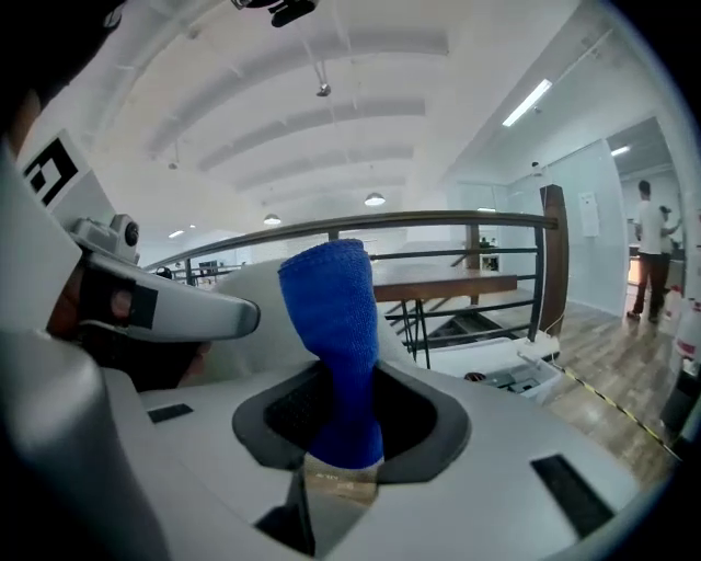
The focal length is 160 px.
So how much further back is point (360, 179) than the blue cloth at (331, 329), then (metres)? 4.70m.
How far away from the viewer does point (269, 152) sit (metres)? 3.30m.
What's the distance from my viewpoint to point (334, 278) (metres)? 0.09m.
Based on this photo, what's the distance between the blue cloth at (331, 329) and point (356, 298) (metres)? 0.02m.
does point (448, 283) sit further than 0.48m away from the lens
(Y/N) N.
